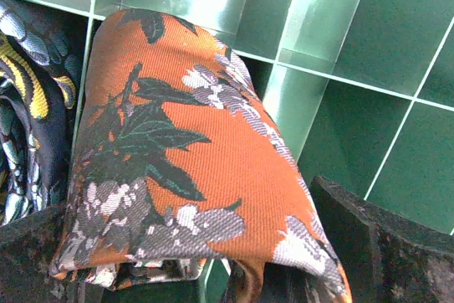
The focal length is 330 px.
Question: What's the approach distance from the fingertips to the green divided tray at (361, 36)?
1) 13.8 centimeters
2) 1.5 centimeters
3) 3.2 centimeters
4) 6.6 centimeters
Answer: 4

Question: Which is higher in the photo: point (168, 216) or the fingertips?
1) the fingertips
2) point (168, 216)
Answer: 1

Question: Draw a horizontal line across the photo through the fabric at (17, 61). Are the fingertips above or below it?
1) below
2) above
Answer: 1

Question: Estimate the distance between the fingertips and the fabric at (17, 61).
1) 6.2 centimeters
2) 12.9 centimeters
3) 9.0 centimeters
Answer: 3

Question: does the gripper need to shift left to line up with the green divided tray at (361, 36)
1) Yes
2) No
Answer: 2

